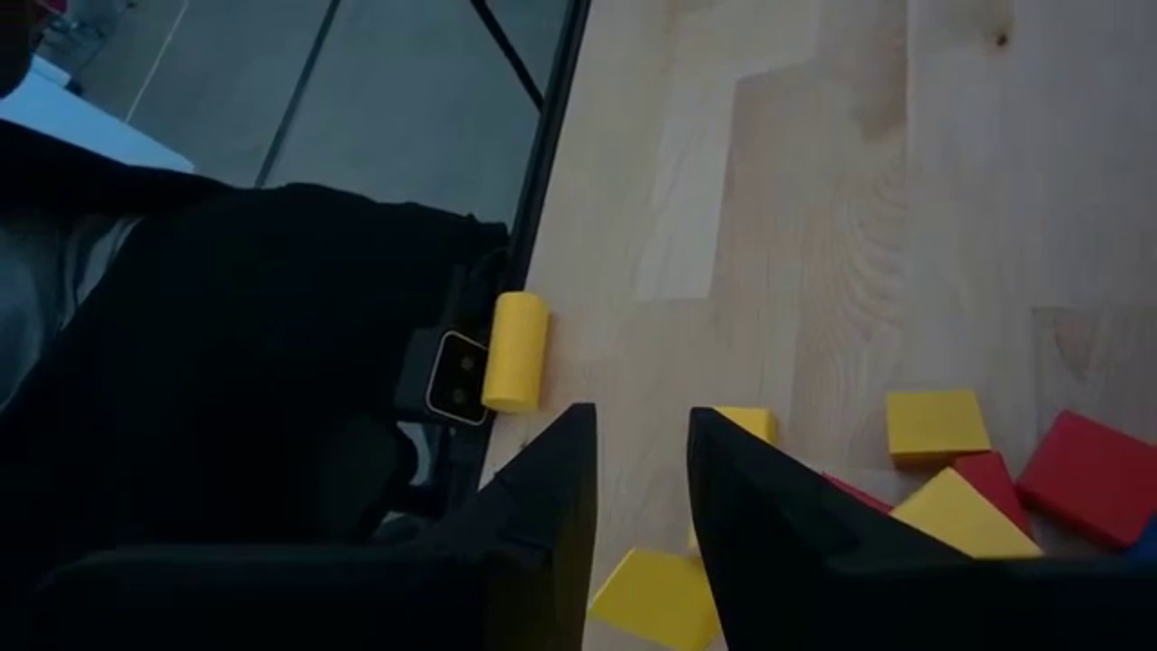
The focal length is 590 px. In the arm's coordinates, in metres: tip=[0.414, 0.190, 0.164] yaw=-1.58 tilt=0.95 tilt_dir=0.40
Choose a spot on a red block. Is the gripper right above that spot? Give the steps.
Red block: pixel (1087, 481)
Going straight down, the gripper lands at: (803, 539)
Error right in the image ≈ 0.089 m
Error up in the image ≈ 0.007 m
Image right, in the arm's axes = (cos(yaw), sin(yaw)) = (cos(-1.58), sin(-1.58)) = (-0.009, -1.000)
Image up, in the arm's axes = (-sin(yaw), cos(yaw)) = (1.000, -0.009)
Move = error right · image right + error up · image up = 0.089 · (-0.009, -1.000) + 0.007 · (1.000, -0.009) = (0.006, -0.089) m
Target = tip + move = (0.414, 0.190) + (0.006, -0.089) = (0.420, 0.101) m
Length of the move = √(0.006² + (-0.089)²) = 0.089 m
Lined up (within 0.02 m)? 0.089 ≥ 0.02, so no
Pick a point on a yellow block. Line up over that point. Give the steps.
Yellow block: pixel (946, 509)
Going straight down, the gripper lands at: (803, 539)
Error right in the image ≈ 0.049 m
Error up in the image ≈ -0.003 m
Image right, in the arm's axes = (cos(yaw), sin(yaw)) = (cos(-1.58), sin(-1.58)) = (-0.009, -1.000)
Image up, in the arm's axes = (-sin(yaw), cos(yaw)) = (1.000, -0.009)
Move = error right · image right + error up · image up = 0.049 · (-0.009, -1.000) + (-0.003) · (1.000, -0.009) = (-0.003, -0.049) m
Target = tip + move = (0.414, 0.190) + (-0.003, -0.049) = (0.411, 0.141) m
Length of the move = √((-0.003)² + (-0.049)²) = 0.049 m
Lined up before moving (within 0.02 m)? 0.049 ≥ 0.02, so no
